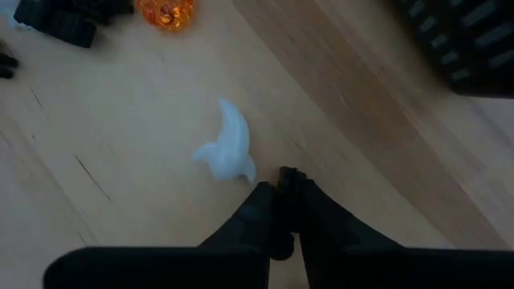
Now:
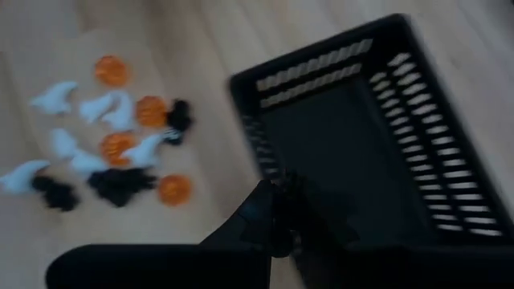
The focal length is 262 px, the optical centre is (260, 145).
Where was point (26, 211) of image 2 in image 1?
out of view
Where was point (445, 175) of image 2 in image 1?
out of view
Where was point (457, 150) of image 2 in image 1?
out of view
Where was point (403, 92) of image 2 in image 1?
out of view
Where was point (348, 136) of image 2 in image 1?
out of view
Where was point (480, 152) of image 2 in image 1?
out of view
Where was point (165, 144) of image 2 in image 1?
out of view
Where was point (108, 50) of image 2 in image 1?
out of view
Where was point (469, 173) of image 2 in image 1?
out of view
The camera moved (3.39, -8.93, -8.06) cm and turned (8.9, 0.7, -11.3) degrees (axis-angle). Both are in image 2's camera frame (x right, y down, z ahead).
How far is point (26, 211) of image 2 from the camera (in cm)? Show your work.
In image 1: out of view, so can't triangulate
Estimated depth ≈ 19.4 cm
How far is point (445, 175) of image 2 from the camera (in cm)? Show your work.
In image 1: out of view, so can't triangulate
Estimated depth ≈ 15.7 cm
